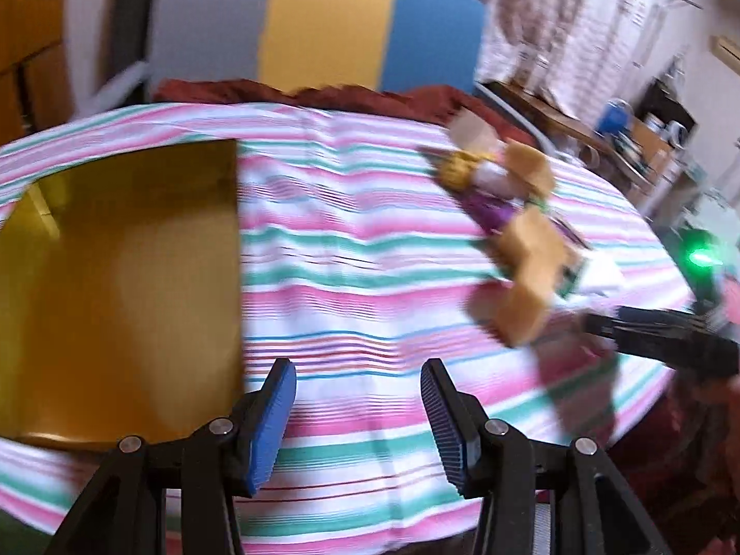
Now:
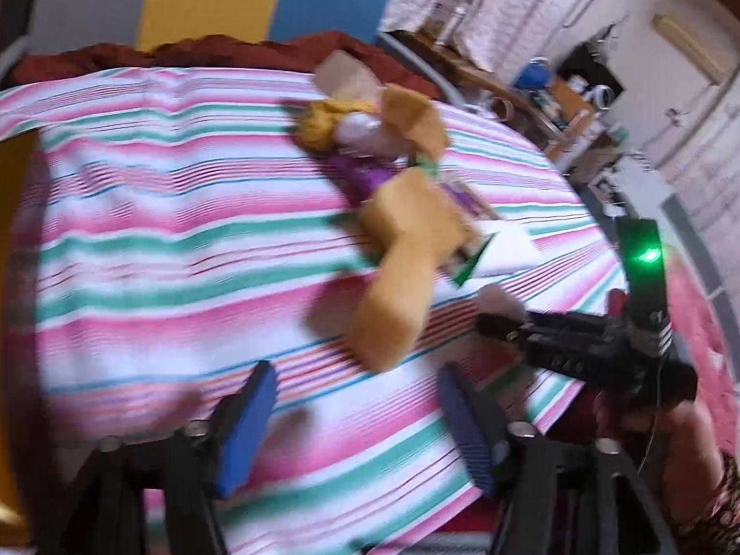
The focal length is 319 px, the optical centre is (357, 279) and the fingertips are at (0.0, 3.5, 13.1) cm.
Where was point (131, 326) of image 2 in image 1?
[341, 296]
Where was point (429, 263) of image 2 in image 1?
[551, 270]
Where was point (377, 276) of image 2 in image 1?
[512, 283]
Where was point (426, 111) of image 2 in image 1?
[541, 162]
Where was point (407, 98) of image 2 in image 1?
[526, 152]
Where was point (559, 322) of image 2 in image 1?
[640, 317]
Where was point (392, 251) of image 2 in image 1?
[523, 264]
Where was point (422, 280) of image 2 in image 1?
[546, 284]
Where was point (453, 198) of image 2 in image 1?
[560, 231]
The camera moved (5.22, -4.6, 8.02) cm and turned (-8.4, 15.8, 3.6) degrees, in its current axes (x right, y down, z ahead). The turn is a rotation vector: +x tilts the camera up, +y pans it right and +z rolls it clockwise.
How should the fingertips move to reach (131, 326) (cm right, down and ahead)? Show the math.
Same point in image 1: (341, 296)
Lens distortion: too large to triangulate
Estimated depth ≈ 14.9 cm
Right of the camera ≈ -13.1 cm
Down from the camera ≈ 2.7 cm
From the fingertips = (right, down, depth) - fingertips = (-13.1, 2.7, 14.9) - (0.0, 3.5, 13.1) = (-13.1, -0.8, 1.8) cm
Between the fingers? no
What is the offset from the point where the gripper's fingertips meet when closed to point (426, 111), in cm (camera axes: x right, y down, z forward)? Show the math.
Same point in image 1: (541, 162)
Lens distortion: too large to triangulate
Estimated depth ≈ 23.7 cm
Right of the camera ≈ 5.8 cm
Down from the camera ≈ -14.1 cm
From the fingertips = (right, down, depth) - fingertips = (5.8, -14.1, 23.7) - (0.0, 3.5, 13.1) = (5.8, -17.6, 10.6) cm
Between the fingers? no
